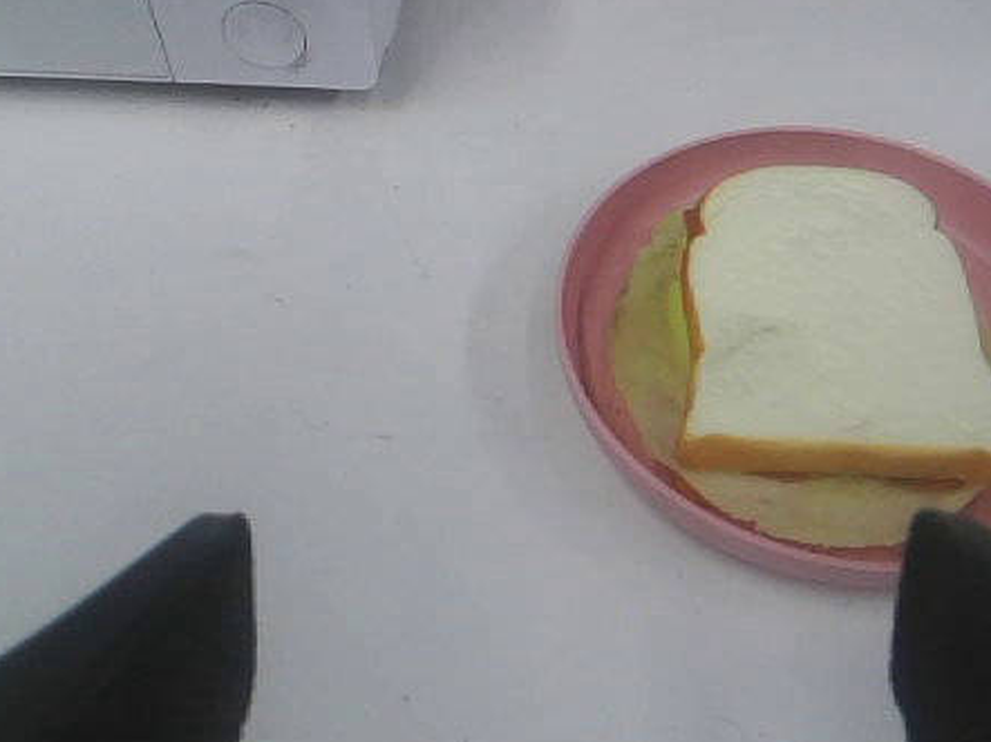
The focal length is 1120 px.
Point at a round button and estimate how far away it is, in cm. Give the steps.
Pixel: (262, 34)
Opposite edges: (224, 35), (303, 35)
Apparent size = 303 − 224 = 79 px
True size ≈ 3.5 cm
Depth = focal length × true size ÷ apparent size = 1120 × 3.5 ÷ 79 = 49.6 cm
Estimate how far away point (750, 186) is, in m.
0.441
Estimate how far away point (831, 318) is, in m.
0.397
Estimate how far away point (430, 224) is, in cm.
49.1
